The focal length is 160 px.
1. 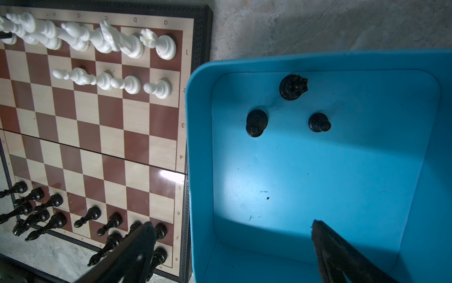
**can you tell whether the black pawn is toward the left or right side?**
left

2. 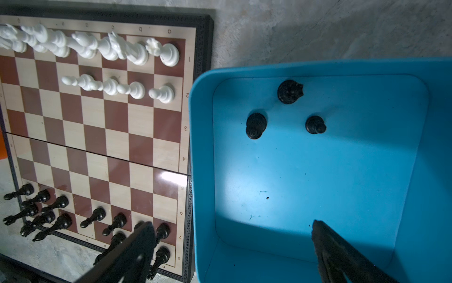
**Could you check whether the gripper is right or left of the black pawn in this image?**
right

